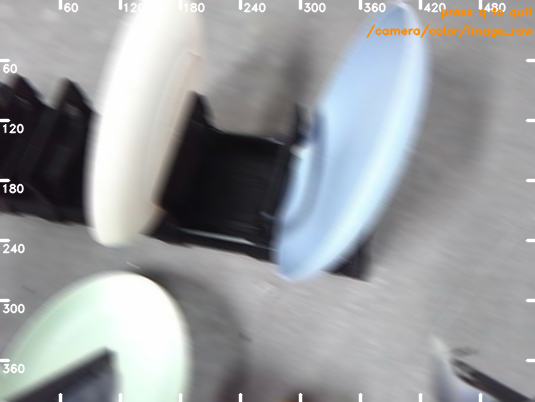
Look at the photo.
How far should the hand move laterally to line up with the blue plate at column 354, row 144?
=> right by 5.7 cm
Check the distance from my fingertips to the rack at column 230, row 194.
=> 34.4 cm
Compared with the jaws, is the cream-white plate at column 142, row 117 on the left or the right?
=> left
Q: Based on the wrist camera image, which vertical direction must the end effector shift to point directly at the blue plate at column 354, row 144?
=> up
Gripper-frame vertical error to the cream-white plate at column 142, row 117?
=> up by 4.6 cm
